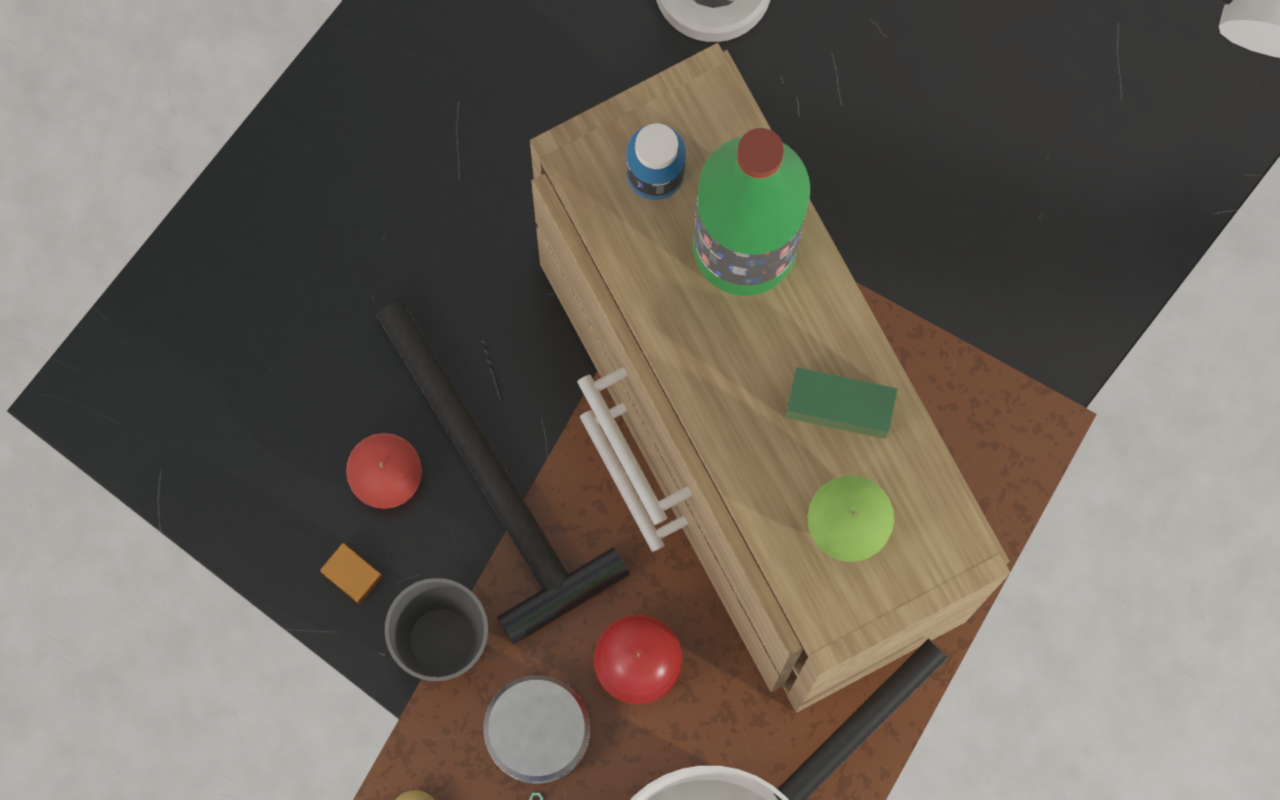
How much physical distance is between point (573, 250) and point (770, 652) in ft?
1.131

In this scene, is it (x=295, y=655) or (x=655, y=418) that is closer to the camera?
(x=655, y=418)

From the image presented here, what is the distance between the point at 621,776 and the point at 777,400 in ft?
1.453

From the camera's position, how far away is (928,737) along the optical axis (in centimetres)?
388.4

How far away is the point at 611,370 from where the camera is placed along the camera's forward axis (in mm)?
2868

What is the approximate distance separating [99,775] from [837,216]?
123.9 cm

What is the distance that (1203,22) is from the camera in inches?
120.74

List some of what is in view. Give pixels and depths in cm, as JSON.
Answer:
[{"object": "block", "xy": [351, 573], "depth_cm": 296.5}, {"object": "can", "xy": [536, 729], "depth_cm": 293.1}]

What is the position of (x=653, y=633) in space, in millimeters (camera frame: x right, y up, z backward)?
(11, -186, -2919)

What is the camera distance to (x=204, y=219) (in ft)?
9.956

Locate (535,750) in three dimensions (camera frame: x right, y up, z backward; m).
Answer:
(-0.083, -0.280, -2.929)

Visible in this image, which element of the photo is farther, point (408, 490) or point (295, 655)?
point (295, 655)

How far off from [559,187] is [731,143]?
0.231m

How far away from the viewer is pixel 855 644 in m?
2.630

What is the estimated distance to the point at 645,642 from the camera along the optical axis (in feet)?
9.560

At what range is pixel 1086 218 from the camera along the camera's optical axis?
9.971 feet

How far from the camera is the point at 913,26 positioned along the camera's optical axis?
3.065m

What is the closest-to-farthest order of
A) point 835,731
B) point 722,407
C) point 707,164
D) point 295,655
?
point 707,164 < point 722,407 < point 835,731 < point 295,655
